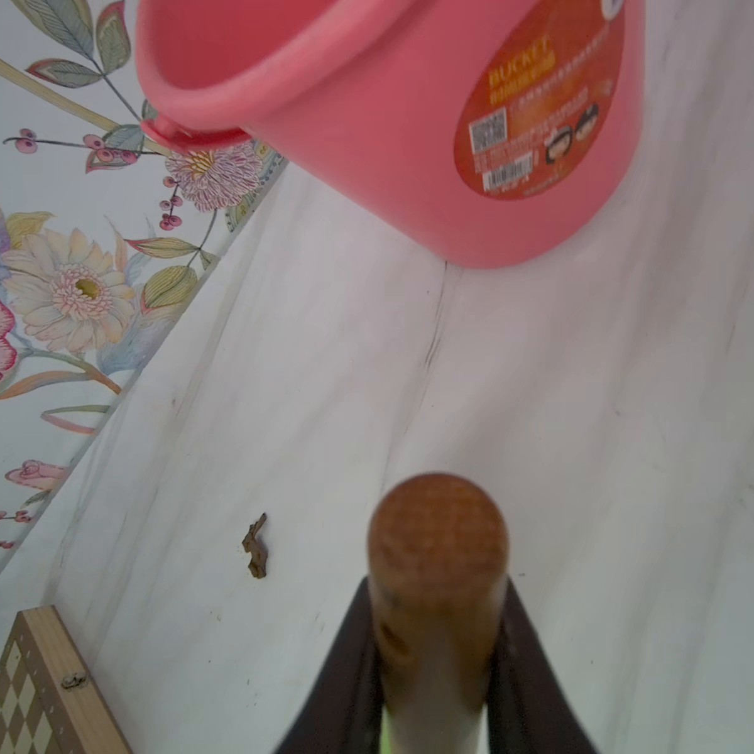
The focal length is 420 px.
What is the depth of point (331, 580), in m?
0.284
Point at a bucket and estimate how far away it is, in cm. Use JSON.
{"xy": [459, 111], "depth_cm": 14.7}
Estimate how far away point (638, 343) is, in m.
0.217
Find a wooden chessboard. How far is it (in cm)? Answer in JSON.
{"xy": [44, 713], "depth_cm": 37.4}
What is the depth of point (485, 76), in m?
0.140
